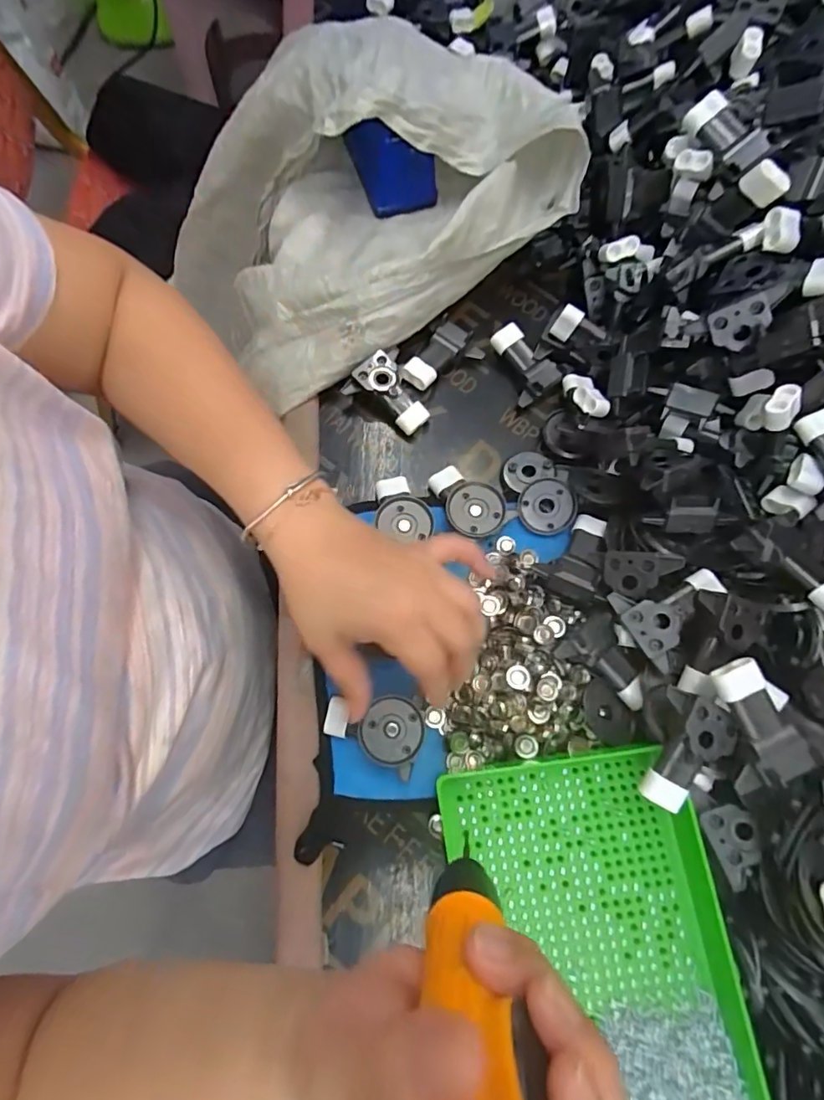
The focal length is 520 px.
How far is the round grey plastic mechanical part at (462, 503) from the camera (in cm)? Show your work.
Opposite edges: (428, 482), (503, 523)
True size ≈ 6.5 cm
Size in the image = √((503 − 428)² + (523 − 482)²) = 85 px
Depth = focal length × true size ÷ size in the image = 520 × 6.5 ÷ 85 = 39.8 cm
